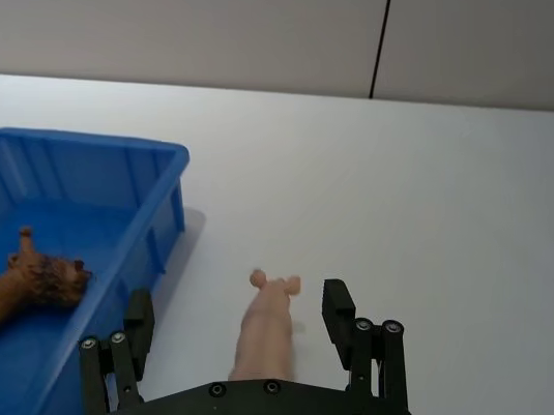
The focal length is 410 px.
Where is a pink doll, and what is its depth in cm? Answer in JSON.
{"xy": [263, 357], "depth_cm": 20.3}
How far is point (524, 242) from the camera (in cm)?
32.2
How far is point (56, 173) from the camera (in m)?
0.356
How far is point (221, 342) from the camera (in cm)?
26.6
